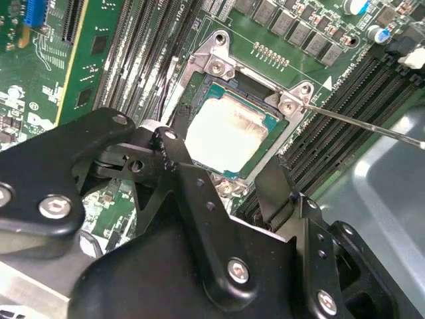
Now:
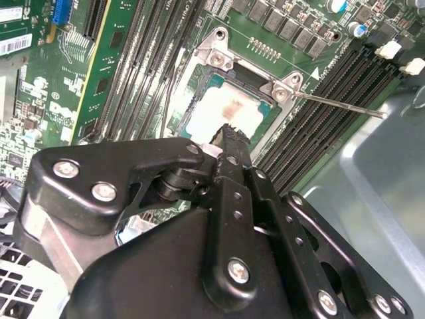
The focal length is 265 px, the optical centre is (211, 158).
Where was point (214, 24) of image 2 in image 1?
[214, 27]
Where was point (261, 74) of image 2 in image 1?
[266, 83]
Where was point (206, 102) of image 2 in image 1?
[204, 114]
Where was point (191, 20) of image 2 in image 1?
[187, 22]
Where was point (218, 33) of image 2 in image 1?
[217, 37]
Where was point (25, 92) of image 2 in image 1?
[0, 102]
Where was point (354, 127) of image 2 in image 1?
[369, 143]
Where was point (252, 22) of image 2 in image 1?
[257, 24]
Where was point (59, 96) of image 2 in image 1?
[38, 107]
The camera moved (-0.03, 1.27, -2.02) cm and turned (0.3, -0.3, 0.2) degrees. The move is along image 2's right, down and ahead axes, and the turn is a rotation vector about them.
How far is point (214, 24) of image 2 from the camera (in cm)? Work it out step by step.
Same point in image 1: (214, 27)
Lens distortion: small
With the camera's turn undone = (214, 27) rotated by (-0.3, 0.3, -0.2) degrees = (215, 29)
Parallax in y = 29 - 24 = 5 px, too small to triangulate
Depth by eye ~ 15.3 cm
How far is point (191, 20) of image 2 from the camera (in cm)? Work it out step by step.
Same point in image 1: (187, 22)
Lens distortion: small
With the camera's turn undone = (187, 22) rotated by (-0.3, 0.3, -0.2) degrees = (188, 24)
Parallax in y = 24 - 20 = 4 px, too small to triangulate
Depth by eye ~ 15.2 cm
